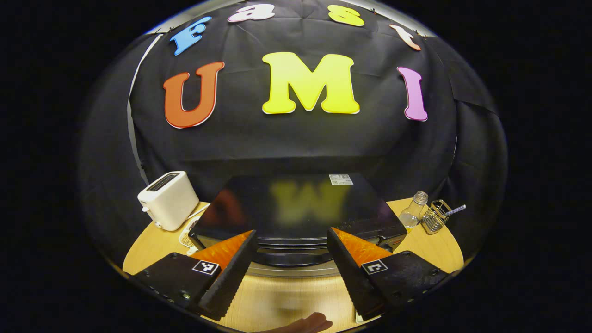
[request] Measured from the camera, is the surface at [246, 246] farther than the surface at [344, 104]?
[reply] no
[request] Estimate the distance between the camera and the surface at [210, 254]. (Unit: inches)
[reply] 3.2
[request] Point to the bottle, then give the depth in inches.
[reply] [413, 212], 9.4 inches
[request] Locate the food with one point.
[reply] not in this picture
